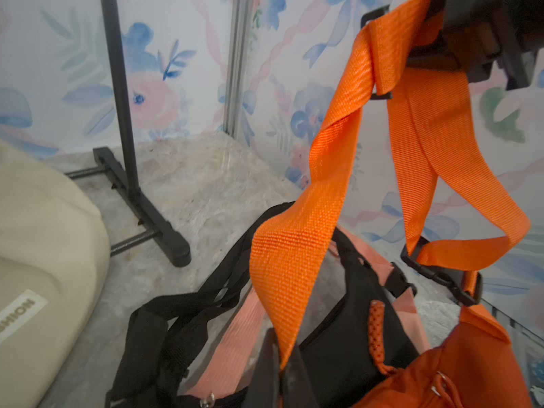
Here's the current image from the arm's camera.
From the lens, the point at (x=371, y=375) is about 23 cm away.
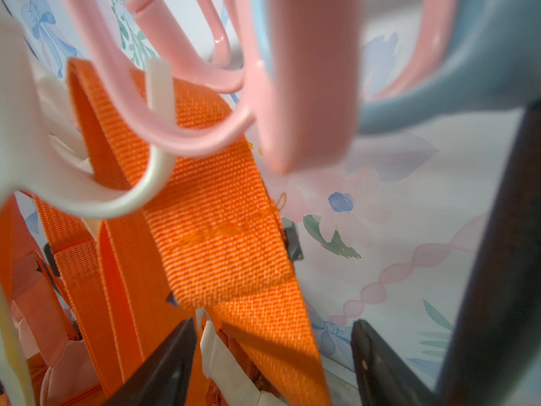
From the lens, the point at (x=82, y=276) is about 18 cm away.
